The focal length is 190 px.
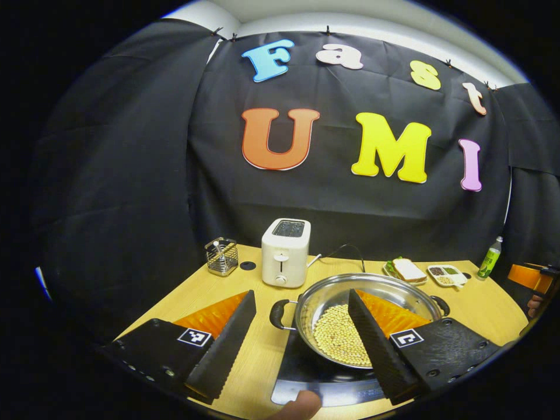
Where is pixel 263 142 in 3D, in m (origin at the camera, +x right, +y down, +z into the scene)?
(-0.074, -0.305, 0.704)

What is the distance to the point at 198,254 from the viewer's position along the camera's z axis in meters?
0.832

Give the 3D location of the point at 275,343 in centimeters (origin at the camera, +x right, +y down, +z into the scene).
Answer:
(-2.1, 28.9, 27.0)

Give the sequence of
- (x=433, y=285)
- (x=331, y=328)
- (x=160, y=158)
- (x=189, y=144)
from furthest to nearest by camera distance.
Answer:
(x=189, y=144), (x=160, y=158), (x=433, y=285), (x=331, y=328)

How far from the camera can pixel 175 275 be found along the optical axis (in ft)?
2.316

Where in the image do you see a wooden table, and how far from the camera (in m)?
(210, 291), 0.422 m

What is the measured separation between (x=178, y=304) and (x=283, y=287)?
28.9 centimetres

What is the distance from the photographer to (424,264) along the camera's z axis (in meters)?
0.539

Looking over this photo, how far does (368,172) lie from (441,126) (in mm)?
464

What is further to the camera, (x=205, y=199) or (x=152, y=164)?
(x=205, y=199)

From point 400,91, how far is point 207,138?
0.892 metres

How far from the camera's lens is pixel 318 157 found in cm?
68.1

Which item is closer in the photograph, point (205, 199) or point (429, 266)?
point (429, 266)

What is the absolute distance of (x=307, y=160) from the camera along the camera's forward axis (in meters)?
0.691

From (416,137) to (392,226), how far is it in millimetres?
442

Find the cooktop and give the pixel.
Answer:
[309, 379]

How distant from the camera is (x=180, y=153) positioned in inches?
27.13

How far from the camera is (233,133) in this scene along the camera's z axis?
28.12 inches

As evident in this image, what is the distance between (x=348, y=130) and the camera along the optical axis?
0.632 metres
